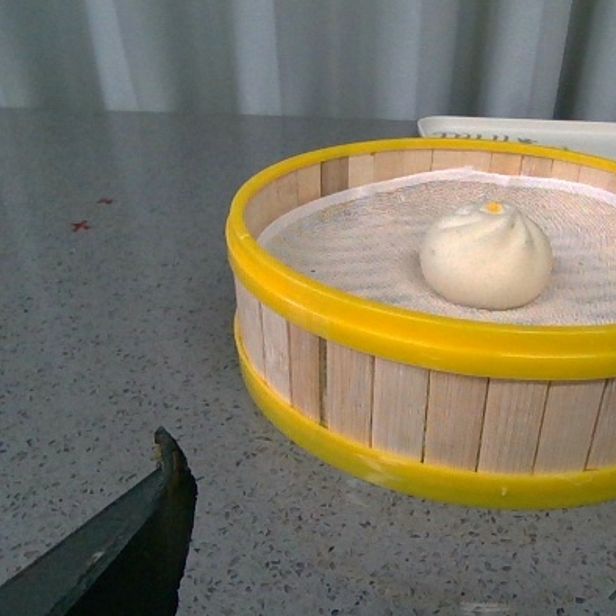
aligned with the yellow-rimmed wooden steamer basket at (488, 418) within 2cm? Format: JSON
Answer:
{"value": false}
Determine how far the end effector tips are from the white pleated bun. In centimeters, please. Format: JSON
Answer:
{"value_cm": 16.4}
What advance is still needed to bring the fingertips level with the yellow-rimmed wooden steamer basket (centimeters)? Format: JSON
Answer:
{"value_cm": 7.3}
